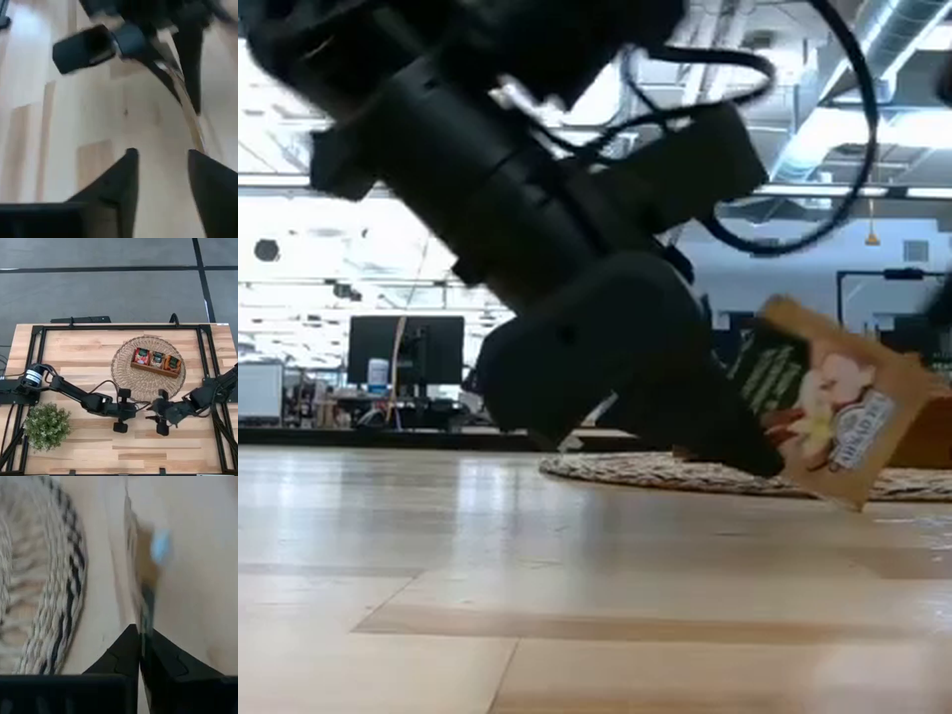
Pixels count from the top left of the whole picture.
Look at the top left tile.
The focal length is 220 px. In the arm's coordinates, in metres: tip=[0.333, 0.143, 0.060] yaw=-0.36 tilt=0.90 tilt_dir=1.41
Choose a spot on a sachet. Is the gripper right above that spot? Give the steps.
Sachet: at (188, 113)
Going straight down, the gripper lands at: (178, 188)
Error right in the image ≈ 0.015 m
Error up in the image ≈ 0.058 m
Image right, in the arm's axes = (cos(yaw), sin(yaw)) = (cos(-0.36), sin(-0.36)) = (0.936, -0.352)
Image up, in the arm's axes = (-sin(yaw), cos(yaw)) = (0.352, 0.936)
Move = error right × image right + error up × image up = 0.015 × (0.936, -0.352) + 0.058 × (0.352, 0.936) = (0.034, 0.049) m
Target = tip + move = (0.333, 0.143) + (0.034, 0.049) = (0.367, 0.192) m
Length of the move = √(0.034² + 0.049²) = 0.060 m
Lined up (within 0.02 m)? 0.060 ≥ 0.02, so no
